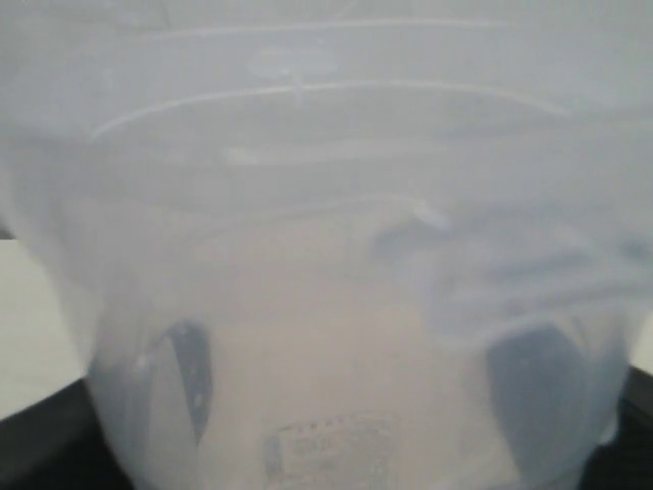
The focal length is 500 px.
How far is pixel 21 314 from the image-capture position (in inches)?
15.45

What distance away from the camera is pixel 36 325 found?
0.381 metres

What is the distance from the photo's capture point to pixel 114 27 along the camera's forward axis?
0.380 metres

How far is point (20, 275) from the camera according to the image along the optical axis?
1.451 ft

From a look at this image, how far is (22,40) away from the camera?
39.3 centimetres

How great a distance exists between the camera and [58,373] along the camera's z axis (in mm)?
335

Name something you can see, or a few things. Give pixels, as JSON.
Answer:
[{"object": "pitcher", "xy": [327, 255]}]
